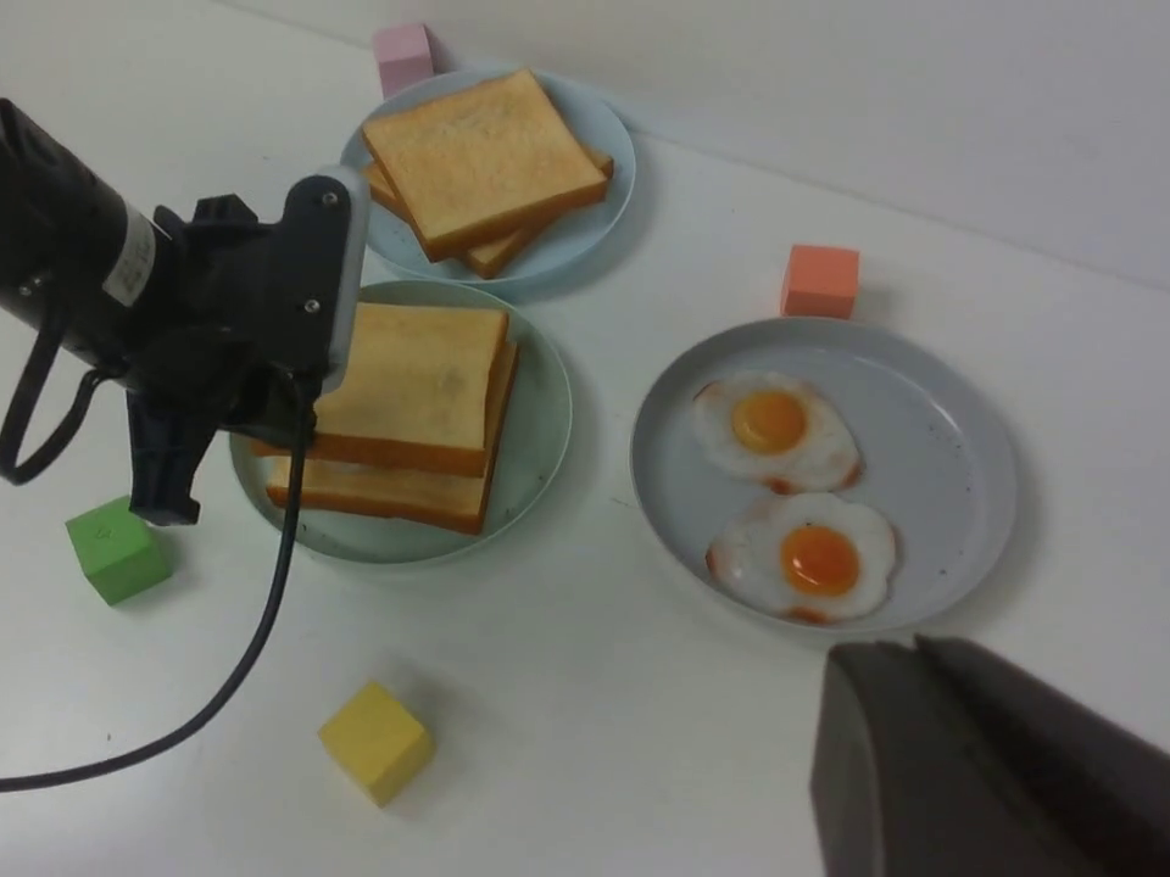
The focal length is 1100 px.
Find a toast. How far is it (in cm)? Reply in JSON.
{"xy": [479, 156], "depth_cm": 67.5}
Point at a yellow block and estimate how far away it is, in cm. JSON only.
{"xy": [375, 741], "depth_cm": 48.4}
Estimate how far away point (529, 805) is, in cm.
49.8
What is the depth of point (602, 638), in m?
0.54
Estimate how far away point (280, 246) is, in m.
0.42
